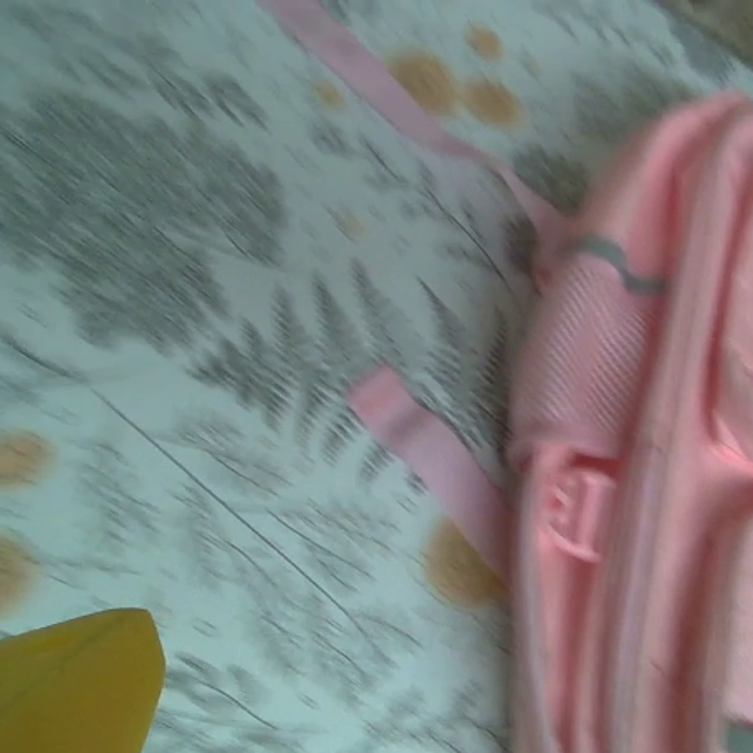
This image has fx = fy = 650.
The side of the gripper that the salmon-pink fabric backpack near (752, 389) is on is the right.
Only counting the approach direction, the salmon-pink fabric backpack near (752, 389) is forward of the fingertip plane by 0.162 metres.
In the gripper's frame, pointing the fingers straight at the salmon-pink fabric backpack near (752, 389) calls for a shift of 0.110 metres to the right and 0.037 metres down.
